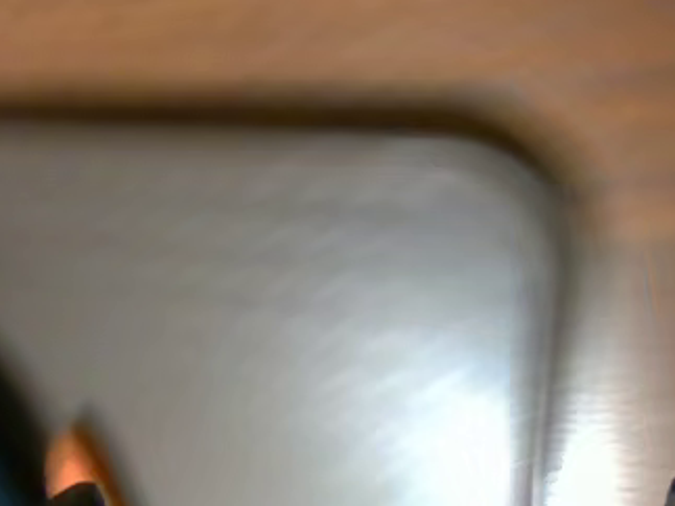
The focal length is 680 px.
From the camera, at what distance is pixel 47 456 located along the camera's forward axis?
31.2 centimetres

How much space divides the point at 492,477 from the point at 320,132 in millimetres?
132

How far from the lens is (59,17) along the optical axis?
9.48 inches

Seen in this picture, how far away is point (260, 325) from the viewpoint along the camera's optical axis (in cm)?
24.8

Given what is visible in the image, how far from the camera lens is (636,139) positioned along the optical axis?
18.6 centimetres

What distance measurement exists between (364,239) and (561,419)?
88 mm

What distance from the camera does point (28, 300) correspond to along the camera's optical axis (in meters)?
0.28

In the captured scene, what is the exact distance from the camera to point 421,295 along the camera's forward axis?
0.729 ft

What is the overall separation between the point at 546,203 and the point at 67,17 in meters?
0.17

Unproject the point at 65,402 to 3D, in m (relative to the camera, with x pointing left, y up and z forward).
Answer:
(0.117, -0.065, 0.296)

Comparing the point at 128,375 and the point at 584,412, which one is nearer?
the point at 584,412

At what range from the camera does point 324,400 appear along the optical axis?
0.25m

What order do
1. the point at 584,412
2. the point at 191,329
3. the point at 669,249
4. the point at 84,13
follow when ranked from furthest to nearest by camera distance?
the point at 191,329 > the point at 84,13 > the point at 584,412 > the point at 669,249

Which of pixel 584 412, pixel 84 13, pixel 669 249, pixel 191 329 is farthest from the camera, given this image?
pixel 191 329

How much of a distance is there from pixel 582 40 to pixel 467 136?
41mm

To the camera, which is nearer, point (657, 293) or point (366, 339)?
point (657, 293)

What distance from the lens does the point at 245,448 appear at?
0.27 meters

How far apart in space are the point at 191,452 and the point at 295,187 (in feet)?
0.41

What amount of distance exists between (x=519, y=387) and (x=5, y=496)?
0.735ft

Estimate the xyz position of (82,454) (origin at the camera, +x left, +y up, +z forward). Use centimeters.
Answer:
(11.1, -8.8, 29.6)

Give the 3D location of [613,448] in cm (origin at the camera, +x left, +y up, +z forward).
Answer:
(-9.1, -6.4, 21.5)

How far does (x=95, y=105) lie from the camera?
246mm

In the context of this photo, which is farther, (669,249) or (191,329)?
(191,329)
